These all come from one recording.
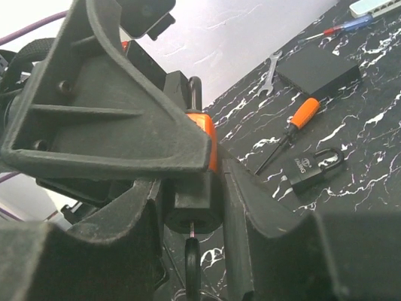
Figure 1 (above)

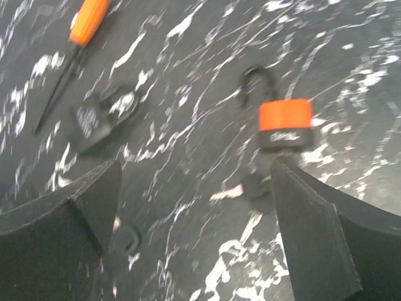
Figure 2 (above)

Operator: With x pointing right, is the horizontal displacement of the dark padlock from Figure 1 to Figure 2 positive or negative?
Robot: negative
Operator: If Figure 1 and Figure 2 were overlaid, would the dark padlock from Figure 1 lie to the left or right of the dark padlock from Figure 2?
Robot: right
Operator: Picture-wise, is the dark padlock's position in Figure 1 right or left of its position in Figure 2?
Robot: right
